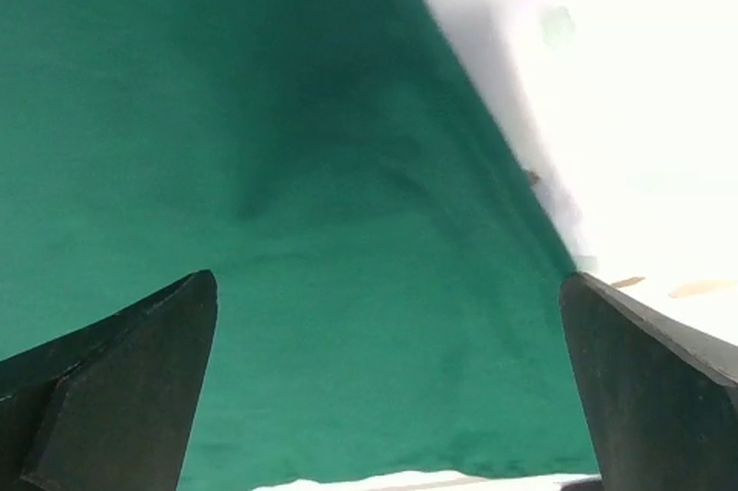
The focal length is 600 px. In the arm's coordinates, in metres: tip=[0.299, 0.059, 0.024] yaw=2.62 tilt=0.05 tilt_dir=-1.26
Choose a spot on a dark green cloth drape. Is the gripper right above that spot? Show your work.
Dark green cloth drape: pixel (172, 61)
Going straight down, the gripper lands at: (390, 244)
Offset right in the picture ~ -0.041 m
Offset up in the picture ~ 0.058 m
Picture right, in the arm's axes = (cos(yaw), sin(yaw)) = (cos(2.62), sin(2.62)) = (-0.867, 0.498)
Picture up, in the arm's axes = (-sin(yaw), cos(yaw)) = (-0.498, -0.867)
Move = offset right * picture right + offset up * picture up = -0.041 * (-0.867, 0.498) + 0.058 * (-0.498, -0.867) = (0.007, -0.071) m
Target = tip + move = (0.299, 0.059) + (0.007, -0.071) = (0.306, -0.012) m
Distance to move = sqrt(0.007**2 + (-0.071)**2) = 0.071 m
Lined up (within 0.02 m)? 0.071 >= 0.02, so no
